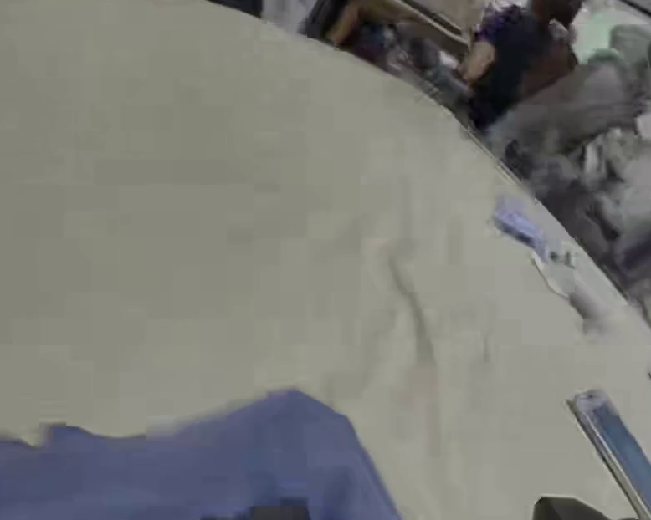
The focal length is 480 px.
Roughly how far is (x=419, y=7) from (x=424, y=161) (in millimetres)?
950

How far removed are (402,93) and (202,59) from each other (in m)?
0.684

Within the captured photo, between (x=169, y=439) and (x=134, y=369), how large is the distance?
0.047 metres

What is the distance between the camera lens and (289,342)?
0.307 meters

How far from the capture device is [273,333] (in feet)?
1.002

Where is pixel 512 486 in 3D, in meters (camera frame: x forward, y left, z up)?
(0.291, -0.127, -0.161)

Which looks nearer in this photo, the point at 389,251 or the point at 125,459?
the point at 125,459

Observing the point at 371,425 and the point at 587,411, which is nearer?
the point at 371,425

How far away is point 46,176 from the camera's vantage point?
12.22 inches

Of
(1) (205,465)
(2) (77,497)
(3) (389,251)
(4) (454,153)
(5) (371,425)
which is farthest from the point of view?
(4) (454,153)

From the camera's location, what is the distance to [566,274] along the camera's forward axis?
635 millimetres

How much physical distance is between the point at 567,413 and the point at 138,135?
1.559 feet

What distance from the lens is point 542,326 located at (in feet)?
1.676

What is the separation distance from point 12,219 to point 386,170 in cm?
47.5

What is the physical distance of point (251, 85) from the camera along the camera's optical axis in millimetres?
652

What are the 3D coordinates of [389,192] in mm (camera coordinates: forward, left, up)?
(585, -78, 84)

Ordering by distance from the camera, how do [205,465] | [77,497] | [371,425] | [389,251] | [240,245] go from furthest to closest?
[389,251] > [240,245] > [371,425] > [205,465] > [77,497]

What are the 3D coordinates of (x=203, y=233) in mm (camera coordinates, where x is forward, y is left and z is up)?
(350, 91, 20)

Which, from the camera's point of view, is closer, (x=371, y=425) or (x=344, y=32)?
(x=371, y=425)

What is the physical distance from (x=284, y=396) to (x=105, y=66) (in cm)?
44.4

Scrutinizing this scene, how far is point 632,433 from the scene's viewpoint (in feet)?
1.359

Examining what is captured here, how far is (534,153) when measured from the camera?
1.330m

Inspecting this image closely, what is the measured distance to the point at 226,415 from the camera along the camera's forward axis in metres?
0.236
